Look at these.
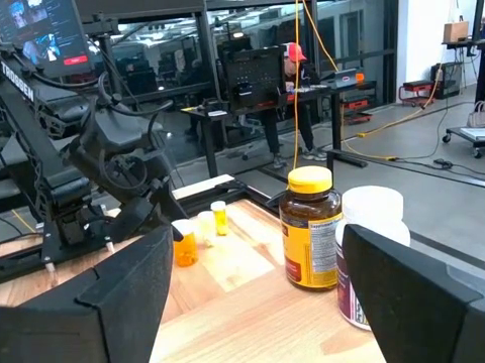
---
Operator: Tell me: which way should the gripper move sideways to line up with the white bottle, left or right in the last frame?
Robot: right
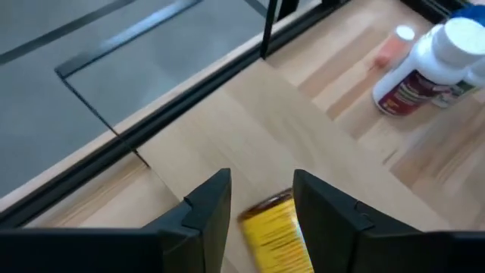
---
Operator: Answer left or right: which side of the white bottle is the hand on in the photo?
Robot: left
